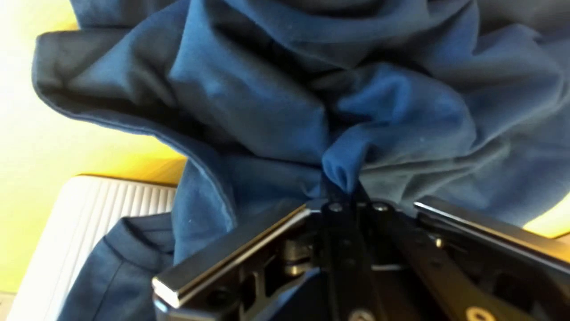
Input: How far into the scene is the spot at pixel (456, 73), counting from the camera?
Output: 6.5in or so.
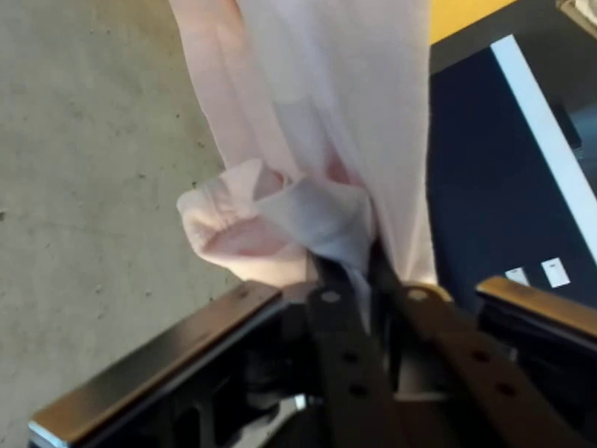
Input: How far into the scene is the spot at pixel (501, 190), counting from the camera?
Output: 117.9in or so.
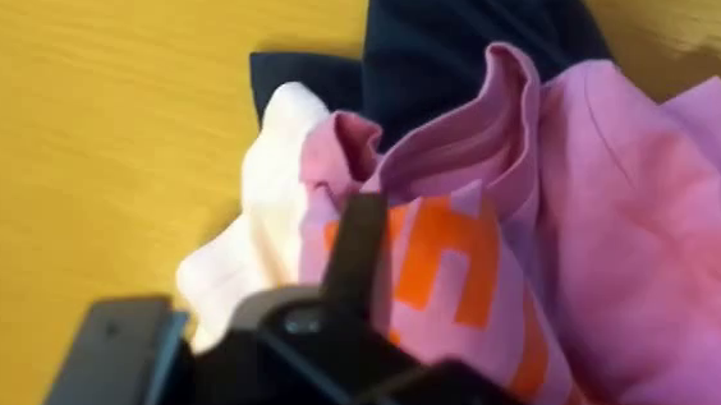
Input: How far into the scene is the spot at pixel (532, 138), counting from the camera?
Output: 11.0in or so.
